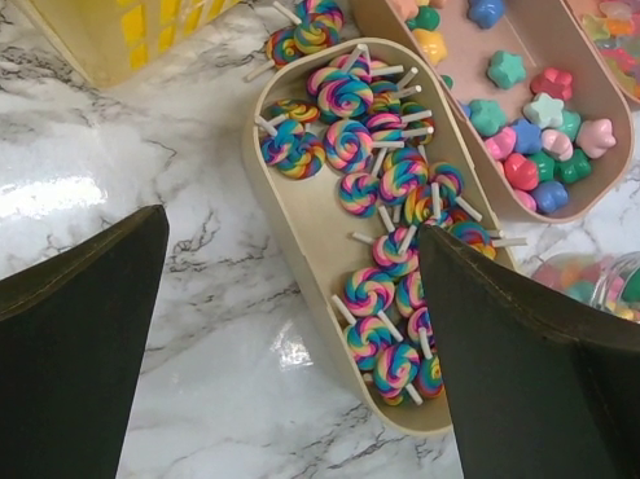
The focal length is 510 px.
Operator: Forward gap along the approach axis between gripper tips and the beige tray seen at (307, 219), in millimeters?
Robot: 73
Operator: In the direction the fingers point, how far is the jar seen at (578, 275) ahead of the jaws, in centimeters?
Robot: 5.7
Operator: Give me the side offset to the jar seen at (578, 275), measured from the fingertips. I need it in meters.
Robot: right by 0.158
